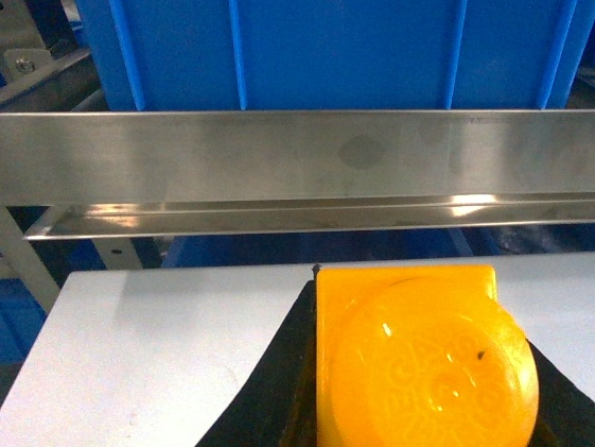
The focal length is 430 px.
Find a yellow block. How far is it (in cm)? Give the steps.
Position in the image: (424, 362)
Opposite edges: (316, 356), (531, 355)
Apparent size = √((531 - 316)² + (356 - 355)²) = 215 px
Physical size ≈ 3.3 cm
Depth = focal length · physical size / apparent size = 430 · 3.3 / 215 = 6.6 cm
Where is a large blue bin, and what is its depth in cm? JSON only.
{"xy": [339, 21], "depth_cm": 25.7}
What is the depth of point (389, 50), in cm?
26.8
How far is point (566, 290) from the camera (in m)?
0.408
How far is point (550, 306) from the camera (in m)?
0.392
